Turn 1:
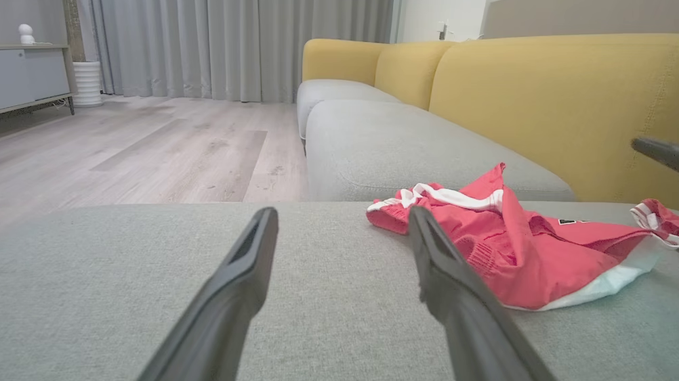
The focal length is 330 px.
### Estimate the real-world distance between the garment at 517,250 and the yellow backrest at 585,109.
About 69.1 cm

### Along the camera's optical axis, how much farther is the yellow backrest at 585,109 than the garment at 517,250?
About 48.7 cm

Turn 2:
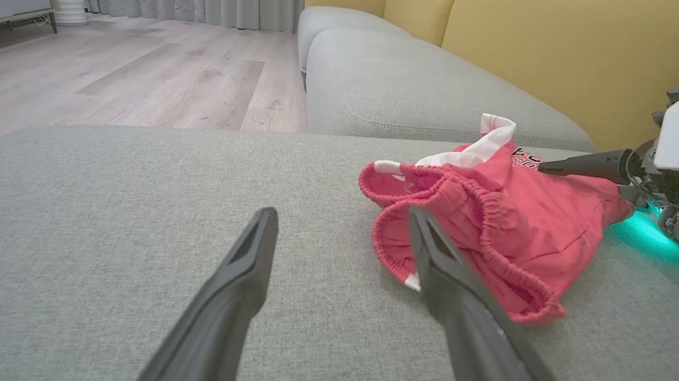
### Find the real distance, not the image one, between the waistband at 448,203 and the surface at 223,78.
About 180.7 cm

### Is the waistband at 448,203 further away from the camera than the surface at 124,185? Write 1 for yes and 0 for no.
0

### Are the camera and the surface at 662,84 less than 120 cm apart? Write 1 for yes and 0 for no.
1

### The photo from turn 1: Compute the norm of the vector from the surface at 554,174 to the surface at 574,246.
About 60.3 cm

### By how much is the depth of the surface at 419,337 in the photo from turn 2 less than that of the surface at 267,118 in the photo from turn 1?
254.2 cm

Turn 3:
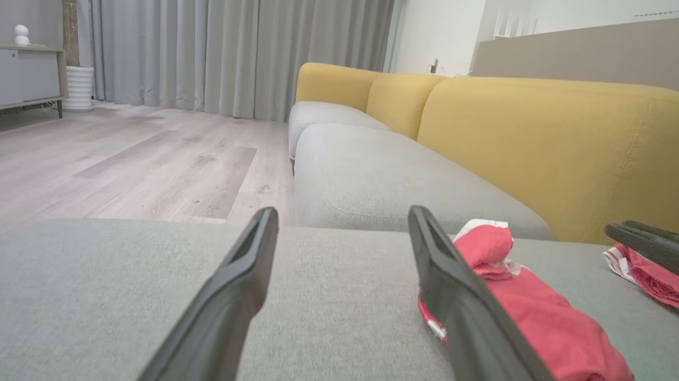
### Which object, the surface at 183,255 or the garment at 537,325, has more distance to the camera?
The surface at 183,255

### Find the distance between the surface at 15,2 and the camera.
About 215.4 cm

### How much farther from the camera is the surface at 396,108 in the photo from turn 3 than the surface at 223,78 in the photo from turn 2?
26.5 cm

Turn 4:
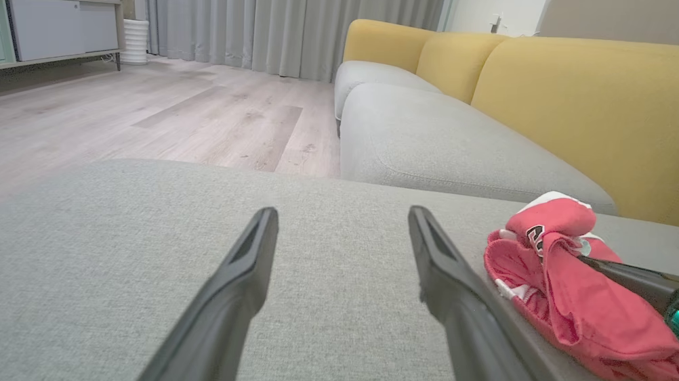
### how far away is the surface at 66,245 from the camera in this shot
About 25.8 cm

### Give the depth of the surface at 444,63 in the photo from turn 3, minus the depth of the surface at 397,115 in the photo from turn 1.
98.1 cm

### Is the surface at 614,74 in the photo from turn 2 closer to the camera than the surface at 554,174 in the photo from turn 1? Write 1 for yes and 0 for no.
1

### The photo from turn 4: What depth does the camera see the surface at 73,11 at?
About 190.9 cm

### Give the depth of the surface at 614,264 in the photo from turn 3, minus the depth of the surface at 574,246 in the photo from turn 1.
13.1 cm

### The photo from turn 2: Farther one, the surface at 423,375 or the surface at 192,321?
The surface at 423,375

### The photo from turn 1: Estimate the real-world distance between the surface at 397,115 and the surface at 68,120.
About 233.4 cm

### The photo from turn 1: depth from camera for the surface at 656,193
About 67.4 cm

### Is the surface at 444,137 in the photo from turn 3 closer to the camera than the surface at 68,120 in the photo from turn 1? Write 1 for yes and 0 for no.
1

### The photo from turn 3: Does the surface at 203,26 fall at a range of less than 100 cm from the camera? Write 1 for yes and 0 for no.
0

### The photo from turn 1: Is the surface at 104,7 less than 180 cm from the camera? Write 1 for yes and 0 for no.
0

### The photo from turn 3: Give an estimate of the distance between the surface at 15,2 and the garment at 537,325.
About 335.3 cm

